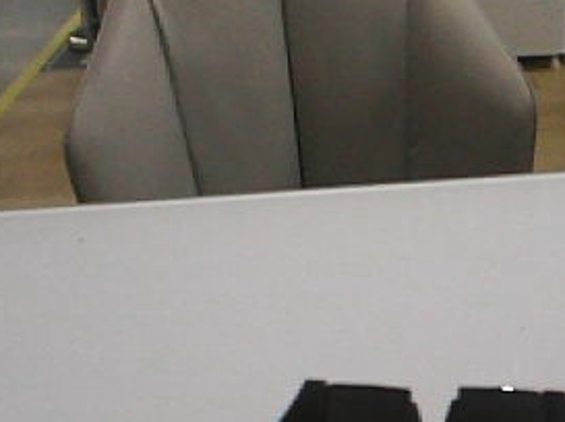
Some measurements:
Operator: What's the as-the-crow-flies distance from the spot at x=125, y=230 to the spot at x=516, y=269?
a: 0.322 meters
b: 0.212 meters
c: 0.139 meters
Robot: a
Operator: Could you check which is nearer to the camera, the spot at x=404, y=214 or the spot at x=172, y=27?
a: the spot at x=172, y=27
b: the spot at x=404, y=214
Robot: b
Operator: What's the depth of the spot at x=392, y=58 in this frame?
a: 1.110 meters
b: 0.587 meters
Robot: a
